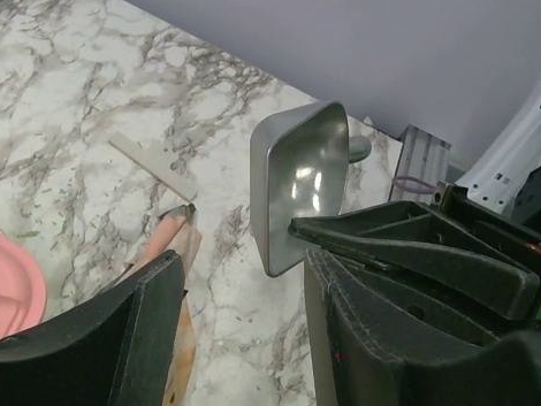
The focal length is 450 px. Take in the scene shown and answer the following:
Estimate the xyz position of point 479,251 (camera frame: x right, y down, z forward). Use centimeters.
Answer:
(10.3, 2.4, 22.3)

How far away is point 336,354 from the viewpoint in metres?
0.093

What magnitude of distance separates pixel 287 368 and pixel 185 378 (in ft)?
0.599

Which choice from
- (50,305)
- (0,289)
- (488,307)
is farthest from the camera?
(50,305)

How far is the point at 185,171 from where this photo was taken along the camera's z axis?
2.135 ft

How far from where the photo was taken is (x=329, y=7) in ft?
2.450

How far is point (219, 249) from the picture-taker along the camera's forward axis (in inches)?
23.57

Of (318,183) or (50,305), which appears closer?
(318,183)

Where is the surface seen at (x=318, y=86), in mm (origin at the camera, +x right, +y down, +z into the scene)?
(91, -222, 863)

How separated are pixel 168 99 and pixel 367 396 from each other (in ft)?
2.309

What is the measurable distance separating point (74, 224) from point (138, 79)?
28.4cm

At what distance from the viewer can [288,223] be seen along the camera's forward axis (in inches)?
10.17

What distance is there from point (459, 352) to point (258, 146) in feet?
0.573

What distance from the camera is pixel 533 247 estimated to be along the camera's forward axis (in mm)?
207

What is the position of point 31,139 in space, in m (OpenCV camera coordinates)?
(-0.324, -0.086, 0.603)

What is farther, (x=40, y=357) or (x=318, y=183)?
(x=318, y=183)

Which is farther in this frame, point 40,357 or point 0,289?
point 0,289

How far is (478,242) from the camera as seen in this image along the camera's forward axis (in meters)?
0.225

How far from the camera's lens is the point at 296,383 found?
0.532 metres

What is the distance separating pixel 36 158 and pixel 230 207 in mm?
267

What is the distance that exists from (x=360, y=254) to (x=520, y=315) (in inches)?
3.08

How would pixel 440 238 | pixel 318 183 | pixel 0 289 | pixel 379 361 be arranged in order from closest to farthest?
pixel 379 361 → pixel 440 238 → pixel 318 183 → pixel 0 289

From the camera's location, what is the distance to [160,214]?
1.970 feet
